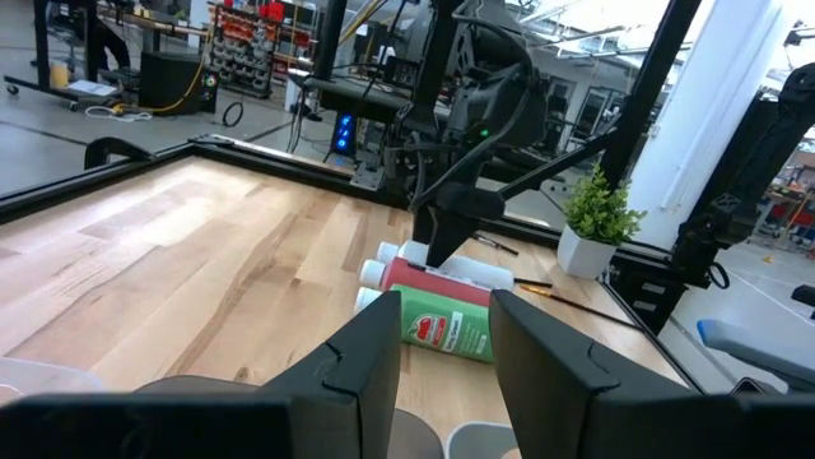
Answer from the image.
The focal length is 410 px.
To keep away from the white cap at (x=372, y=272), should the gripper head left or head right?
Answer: right
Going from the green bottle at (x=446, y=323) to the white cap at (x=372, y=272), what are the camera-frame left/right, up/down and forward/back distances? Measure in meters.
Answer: left by 0.073 meters; up by 0.038 meters; forward by 0.075 meters
